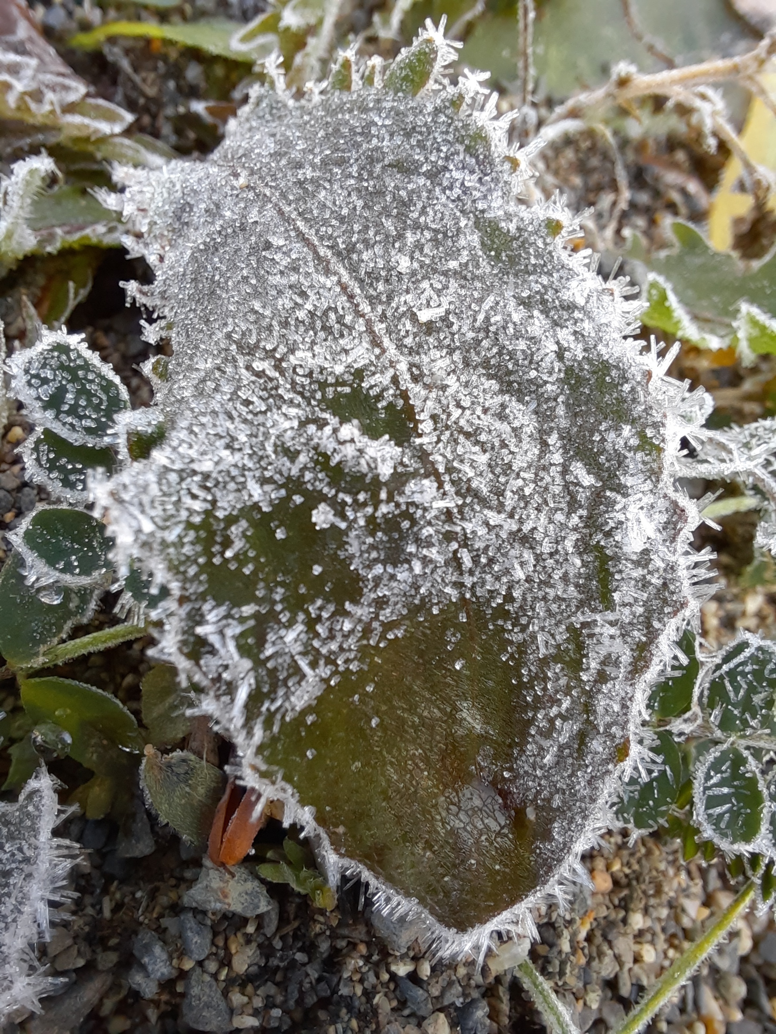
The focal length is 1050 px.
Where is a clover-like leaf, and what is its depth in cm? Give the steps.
Position in the image: (69, 390)
Opposite edges: (22, 351), (116, 431)
Apparent span = √((116 - 22)² + (431 - 351)²) = 123 px
True span ≈ 1.0 cm
Distance = focal length × true span / apparent span = 1050 × 1.0 / 123 = 8.5 cm
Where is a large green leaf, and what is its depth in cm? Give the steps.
Position in the image: (83, 719)
Opposite edges: (21, 679), (135, 753)
Apparent span = √((135 - 21)² + (753 - 679)²) = 136 px
True span ≈ 1.2 cm
Distance = focal length × true span / apparent span = 1050 × 1.2 / 136 = 9.3 cm
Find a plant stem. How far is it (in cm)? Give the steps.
Position in the image: (88, 645)
Opposite edges: (23, 669), (144, 625)
Apparent span = √((144 - 23)² + (669 - 625)²) = 129 px
True span ≈ 1.1 cm
Distance = focal length × true span / apparent span = 1050 × 1.1 / 129 = 9.0 cm
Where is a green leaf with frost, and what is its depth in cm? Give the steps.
Position in the image: (172, 34)
Opposite edges: (70, 36), (257, 45)
Apparent span = √((257 - 70)² + (45 - 36)²) = 187 px
True span ≈ 2.1 cm
Distance = focal length × true span / apparent span = 1050 × 2.1 / 187 = 11.8 cm
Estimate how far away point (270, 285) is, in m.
0.081
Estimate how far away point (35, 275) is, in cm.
11.1
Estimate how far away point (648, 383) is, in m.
0.081
